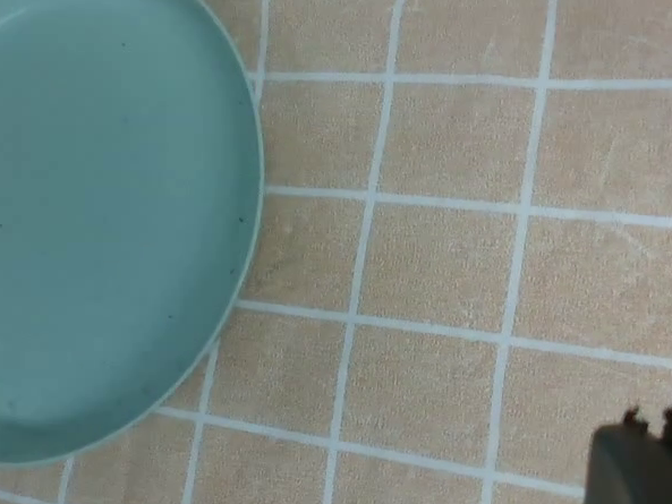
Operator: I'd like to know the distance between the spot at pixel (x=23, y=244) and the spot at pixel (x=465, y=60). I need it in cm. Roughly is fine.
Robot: 18 cm
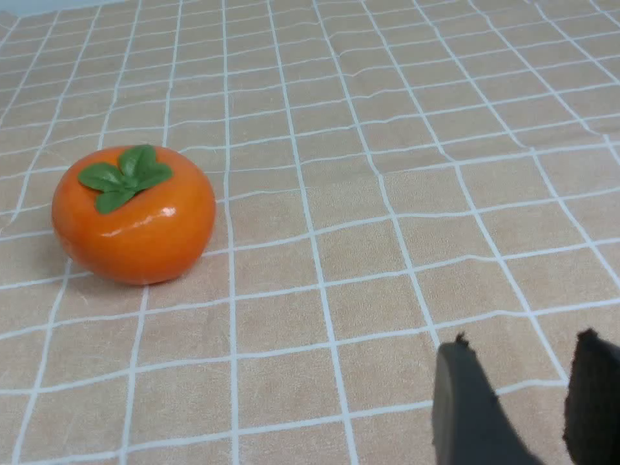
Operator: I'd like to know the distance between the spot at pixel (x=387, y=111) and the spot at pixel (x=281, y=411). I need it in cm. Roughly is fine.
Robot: 26 cm
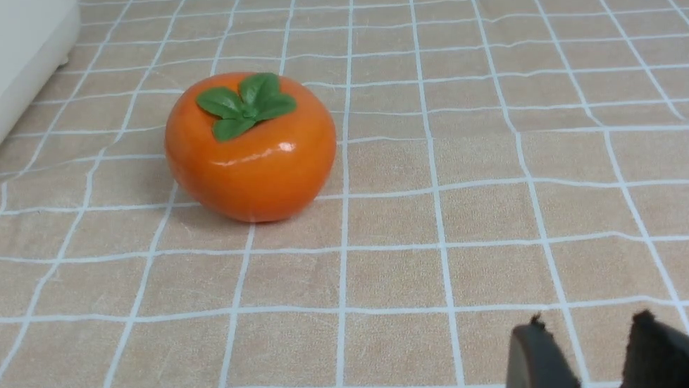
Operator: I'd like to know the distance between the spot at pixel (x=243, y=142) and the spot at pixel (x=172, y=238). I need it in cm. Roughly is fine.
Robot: 6 cm
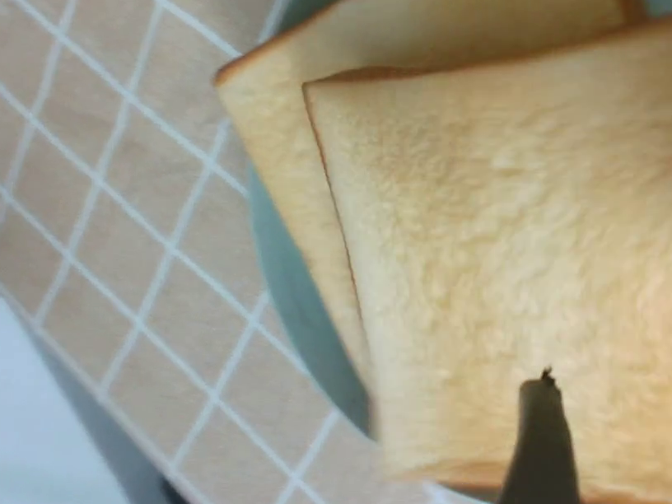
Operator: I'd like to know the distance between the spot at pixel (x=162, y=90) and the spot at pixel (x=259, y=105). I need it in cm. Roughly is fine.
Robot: 10 cm
